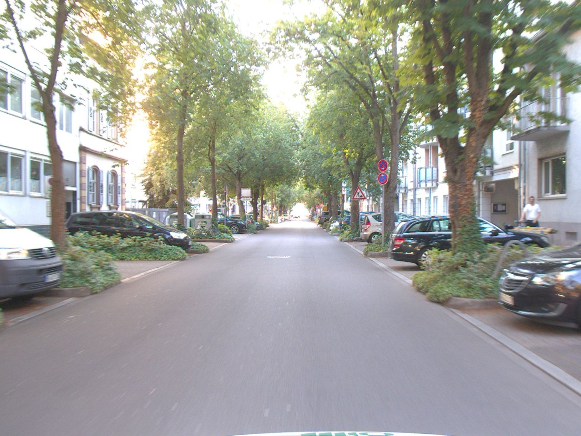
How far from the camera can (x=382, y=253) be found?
20809 mm

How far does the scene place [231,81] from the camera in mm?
22387

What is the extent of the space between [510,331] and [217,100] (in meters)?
21.3

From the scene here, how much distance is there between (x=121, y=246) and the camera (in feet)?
66.5

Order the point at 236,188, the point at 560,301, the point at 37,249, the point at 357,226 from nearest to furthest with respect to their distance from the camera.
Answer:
the point at 560,301, the point at 37,249, the point at 357,226, the point at 236,188

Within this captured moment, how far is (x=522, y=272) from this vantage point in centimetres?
773

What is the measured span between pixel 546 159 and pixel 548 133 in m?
1.83

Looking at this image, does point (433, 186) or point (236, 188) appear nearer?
point (433, 186)

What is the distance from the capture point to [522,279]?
760cm

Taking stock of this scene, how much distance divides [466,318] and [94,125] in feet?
88.4

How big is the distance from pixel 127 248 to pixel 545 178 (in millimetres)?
15679

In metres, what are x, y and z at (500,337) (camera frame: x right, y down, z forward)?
(2.63, 1.43, 7.25)

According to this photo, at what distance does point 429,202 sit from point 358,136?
35.8ft

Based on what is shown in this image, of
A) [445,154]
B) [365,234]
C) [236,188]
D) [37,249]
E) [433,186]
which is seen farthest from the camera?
[236,188]

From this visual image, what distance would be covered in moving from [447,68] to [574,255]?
473cm

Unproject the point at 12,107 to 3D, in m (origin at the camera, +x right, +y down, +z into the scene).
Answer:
(-10.68, -4.04, 23.04)

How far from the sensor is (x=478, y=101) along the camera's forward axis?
34.1ft

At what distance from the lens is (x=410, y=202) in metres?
48.9

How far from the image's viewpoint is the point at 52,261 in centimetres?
1010

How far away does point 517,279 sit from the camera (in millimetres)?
7696

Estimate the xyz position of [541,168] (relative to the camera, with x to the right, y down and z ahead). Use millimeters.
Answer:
(9703, -1845, 22245)

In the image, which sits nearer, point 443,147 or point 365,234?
point 443,147
